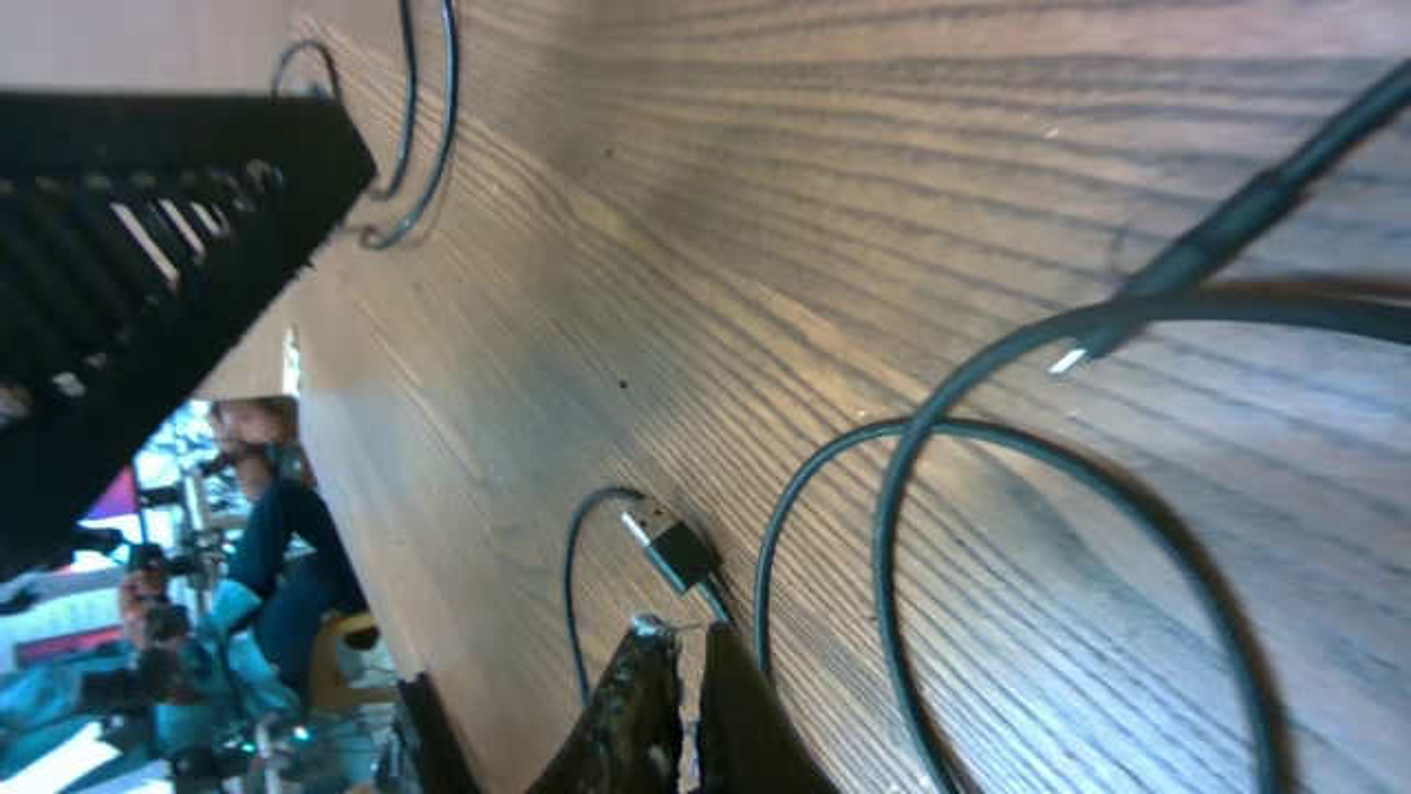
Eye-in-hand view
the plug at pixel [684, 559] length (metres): 0.032
